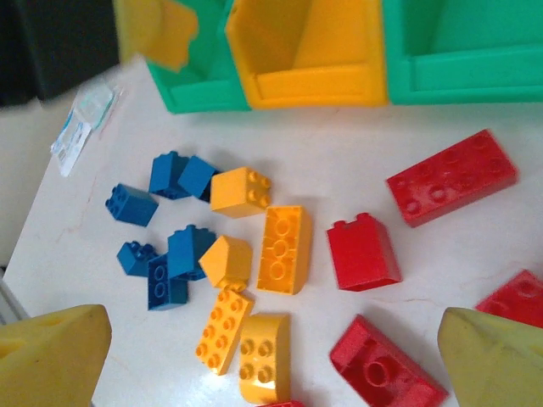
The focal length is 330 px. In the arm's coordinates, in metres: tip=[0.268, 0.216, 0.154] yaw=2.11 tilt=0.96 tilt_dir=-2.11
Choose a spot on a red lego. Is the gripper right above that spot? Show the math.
Red lego: pixel (473, 169)
Where the gripper would land: (401, 322)
Offset right in the picture ≈ 0.055 m
Offset up in the picture ≈ 0.082 m
Picture right, in the arm's axes = (cos(yaw), sin(yaw)) = (cos(2.11), sin(2.11)) = (-0.513, 0.858)
Picture up, in the arm's axes = (-sin(yaw), cos(yaw)) = (-0.858, -0.513)
Move = offset right × picture right + offset up × picture up = 0.055 × (-0.513, 0.858) + 0.082 × (-0.858, -0.513) = (-0.099, 0.005) m
Target = tip + move = (0.268, 0.216) + (-0.099, 0.005) = (0.169, 0.221) m
Length of the move = √((-0.099)² + 0.005²) = 0.099 m
Lined up (within 0.02 m)? 0.099 ≥ 0.02, so no
